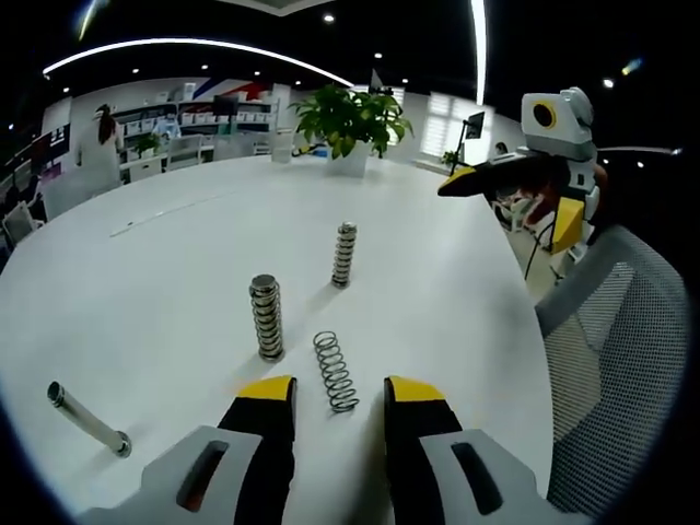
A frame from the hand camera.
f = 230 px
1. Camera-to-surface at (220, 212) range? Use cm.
Close to 33.3 centimeters.
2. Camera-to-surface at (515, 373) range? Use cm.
Close to 13.7 centimeters.
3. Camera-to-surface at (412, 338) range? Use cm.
Close to 16.5 centimeters.
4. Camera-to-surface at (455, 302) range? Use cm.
Close to 21.1 centimeters.
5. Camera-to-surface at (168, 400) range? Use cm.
Close to 8.9 centimeters.
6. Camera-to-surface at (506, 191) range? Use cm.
Close to 19.2 centimeters.
